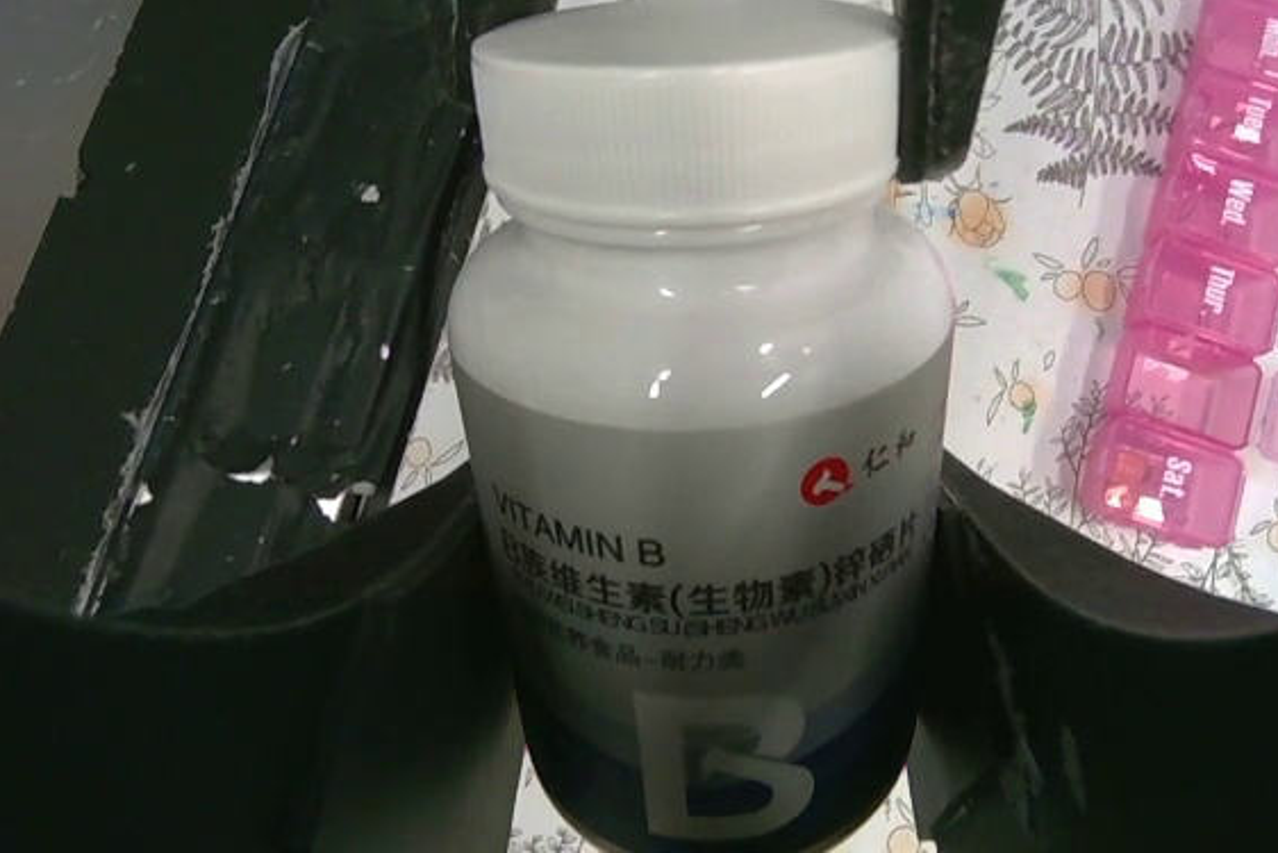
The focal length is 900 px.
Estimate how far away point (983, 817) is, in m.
0.085
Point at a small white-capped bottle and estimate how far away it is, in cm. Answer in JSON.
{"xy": [703, 328], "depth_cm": 7.1}
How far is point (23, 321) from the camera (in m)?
0.273
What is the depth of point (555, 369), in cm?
7.3
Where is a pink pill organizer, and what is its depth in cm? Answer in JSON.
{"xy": [1163, 471], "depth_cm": 24.6}
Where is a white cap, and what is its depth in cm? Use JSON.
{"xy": [696, 112], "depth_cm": 6.6}
